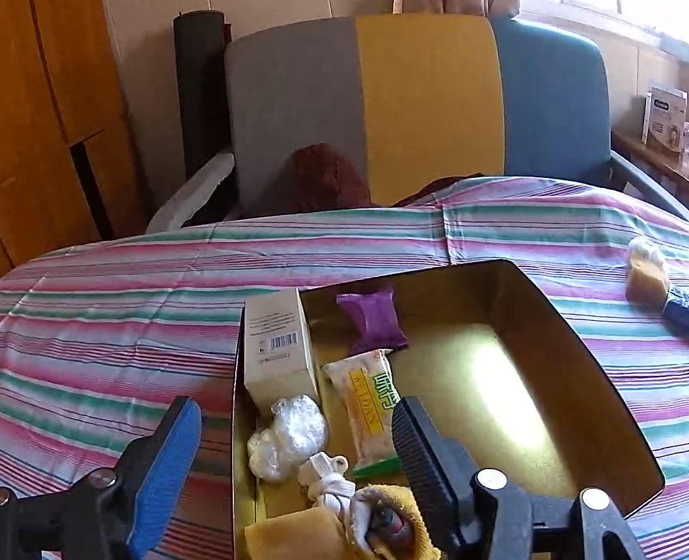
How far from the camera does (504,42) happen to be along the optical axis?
855 mm

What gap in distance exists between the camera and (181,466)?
86mm

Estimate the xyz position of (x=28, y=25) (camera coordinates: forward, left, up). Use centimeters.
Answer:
(64.2, 88.6, 78.8)

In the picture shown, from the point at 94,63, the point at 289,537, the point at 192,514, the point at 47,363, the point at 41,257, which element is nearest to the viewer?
the point at 289,537

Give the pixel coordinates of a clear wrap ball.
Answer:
(288, 435)

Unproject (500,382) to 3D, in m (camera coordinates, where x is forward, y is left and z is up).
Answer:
(0.320, -0.144, -0.091)

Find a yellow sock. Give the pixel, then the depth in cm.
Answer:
(394, 538), 16.2 cm

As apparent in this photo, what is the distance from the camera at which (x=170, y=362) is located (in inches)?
14.53

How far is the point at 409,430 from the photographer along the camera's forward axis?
98mm

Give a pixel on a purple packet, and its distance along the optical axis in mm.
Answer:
(372,323), 341 mm

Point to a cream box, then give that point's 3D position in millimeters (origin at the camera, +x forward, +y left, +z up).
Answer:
[276, 348], at (296, 54, -54)

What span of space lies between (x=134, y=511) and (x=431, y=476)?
6.7cm

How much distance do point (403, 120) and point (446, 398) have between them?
2.771 ft

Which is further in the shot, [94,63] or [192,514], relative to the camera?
[94,63]

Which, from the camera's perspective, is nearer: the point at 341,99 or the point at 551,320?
the point at 551,320

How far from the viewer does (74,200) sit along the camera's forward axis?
0.962 metres

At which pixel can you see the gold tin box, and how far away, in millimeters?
(609, 395), 235 millimeters

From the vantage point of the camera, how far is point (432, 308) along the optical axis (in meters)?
0.396

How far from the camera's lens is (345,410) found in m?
0.312

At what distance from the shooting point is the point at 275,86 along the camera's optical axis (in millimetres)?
969

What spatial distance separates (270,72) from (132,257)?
69.6 centimetres

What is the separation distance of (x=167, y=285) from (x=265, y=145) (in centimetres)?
67.5

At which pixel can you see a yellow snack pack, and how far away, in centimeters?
[366, 407], 27.6 centimeters
